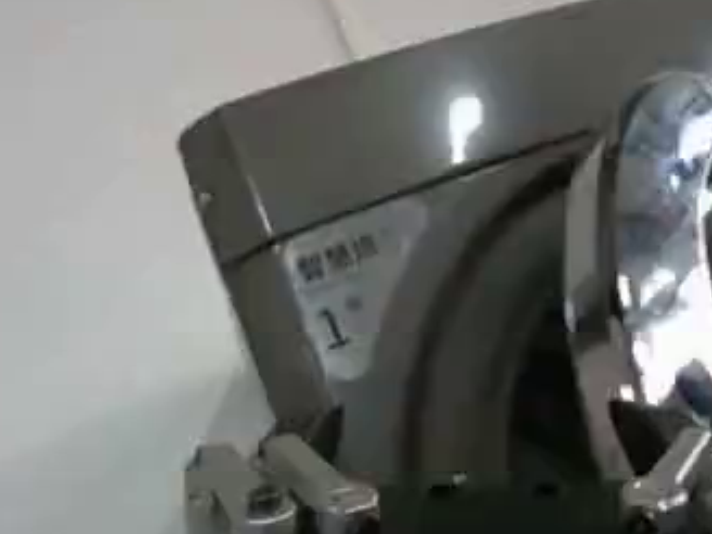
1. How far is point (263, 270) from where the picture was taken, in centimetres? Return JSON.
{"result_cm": 57.1}
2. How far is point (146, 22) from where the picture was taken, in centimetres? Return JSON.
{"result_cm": 156.1}
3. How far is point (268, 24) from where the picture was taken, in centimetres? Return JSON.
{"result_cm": 159.0}
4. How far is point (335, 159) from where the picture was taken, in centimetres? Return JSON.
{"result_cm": 59.8}
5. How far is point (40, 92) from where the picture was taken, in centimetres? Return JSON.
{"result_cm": 147.7}
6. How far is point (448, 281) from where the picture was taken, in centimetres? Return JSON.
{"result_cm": 55.9}
